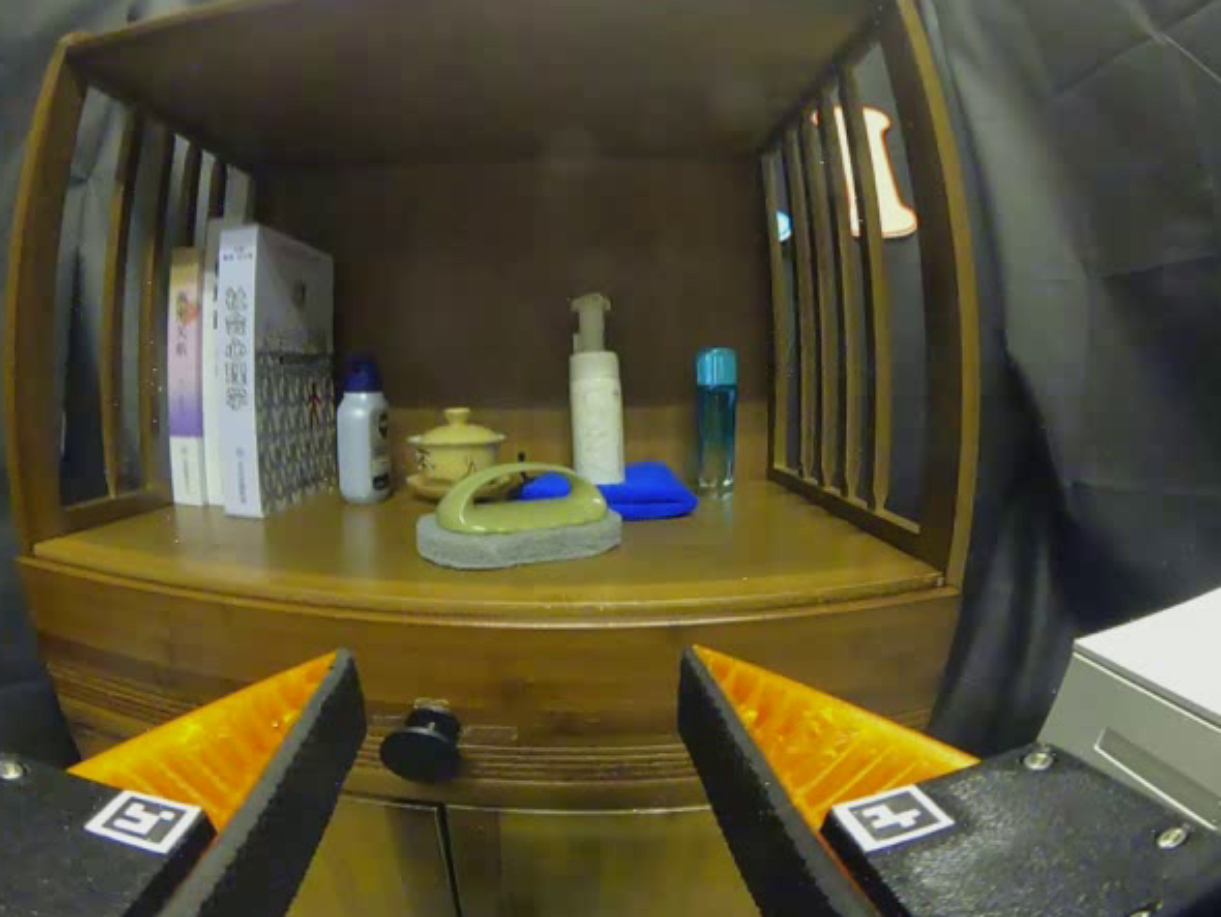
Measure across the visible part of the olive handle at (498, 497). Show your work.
True span ≈ 10.3 cm
Edges: (438, 501), (602, 492)
Span in the image = √((602 − 438)² + (501 − 492)²) = 164 px
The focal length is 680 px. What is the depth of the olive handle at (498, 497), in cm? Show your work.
Depth = focal length × true span ÷ span in the image = 680 × 10.3 ÷ 164 = 42.7 cm
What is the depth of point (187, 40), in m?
0.346
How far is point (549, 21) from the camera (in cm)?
36.6
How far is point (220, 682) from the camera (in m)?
0.304
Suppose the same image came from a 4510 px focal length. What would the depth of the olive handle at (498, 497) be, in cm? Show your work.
Depth = focal length × true span ÷ span in the image = 4510 × 10.3 ÷ 164 = 283.2 cm
